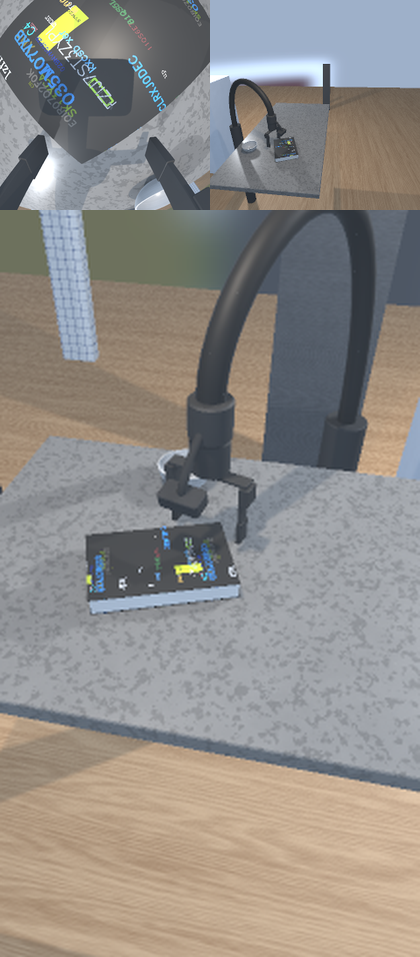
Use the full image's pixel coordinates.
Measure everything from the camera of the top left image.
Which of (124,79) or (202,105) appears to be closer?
(124,79)

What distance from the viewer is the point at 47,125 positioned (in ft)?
0.290

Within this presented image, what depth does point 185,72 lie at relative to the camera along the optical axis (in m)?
0.082

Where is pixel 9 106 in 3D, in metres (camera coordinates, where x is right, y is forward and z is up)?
(-0.118, 0.108, -0.003)

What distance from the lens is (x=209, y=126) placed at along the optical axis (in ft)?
0.462

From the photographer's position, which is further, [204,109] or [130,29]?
[204,109]

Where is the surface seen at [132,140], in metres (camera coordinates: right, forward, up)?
(0.033, 0.131, -0.043)

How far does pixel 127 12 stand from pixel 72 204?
325mm

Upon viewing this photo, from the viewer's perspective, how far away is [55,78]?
7.7cm

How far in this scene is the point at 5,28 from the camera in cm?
7.8

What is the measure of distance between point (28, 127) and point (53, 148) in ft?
0.136

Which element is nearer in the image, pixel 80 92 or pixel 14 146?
pixel 80 92

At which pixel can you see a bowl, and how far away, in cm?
(153, 200), 16.3 cm

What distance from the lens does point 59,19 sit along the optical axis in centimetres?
6.4

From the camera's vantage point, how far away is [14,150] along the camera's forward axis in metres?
0.129

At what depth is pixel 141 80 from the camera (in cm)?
8.2

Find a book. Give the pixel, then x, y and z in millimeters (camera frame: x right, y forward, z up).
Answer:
(104, 57), at (0, 76, 33)

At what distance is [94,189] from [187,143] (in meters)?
0.170

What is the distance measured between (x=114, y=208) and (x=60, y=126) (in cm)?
26.2
